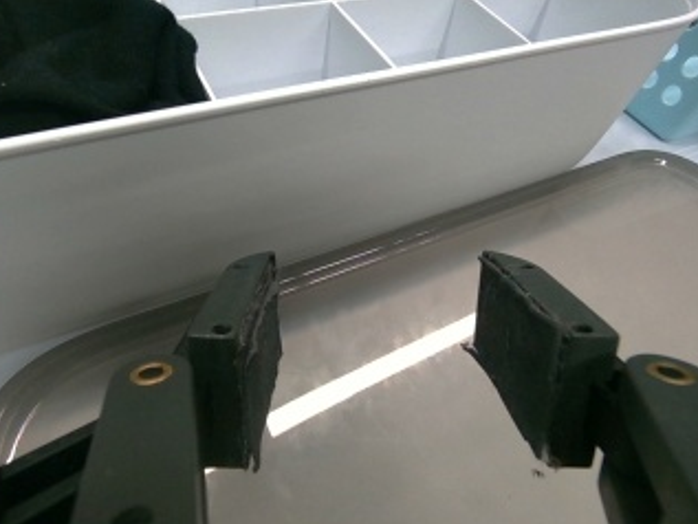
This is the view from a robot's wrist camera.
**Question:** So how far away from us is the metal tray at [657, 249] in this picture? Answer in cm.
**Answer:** 20.4

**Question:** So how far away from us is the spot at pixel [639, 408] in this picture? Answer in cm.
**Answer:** 5.9

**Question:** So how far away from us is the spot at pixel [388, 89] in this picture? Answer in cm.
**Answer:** 11.7

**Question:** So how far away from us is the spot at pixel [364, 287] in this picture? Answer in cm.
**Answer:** 16.9

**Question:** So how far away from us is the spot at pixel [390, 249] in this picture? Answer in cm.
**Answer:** 17.9

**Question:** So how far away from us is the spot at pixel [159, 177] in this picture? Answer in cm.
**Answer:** 10.5

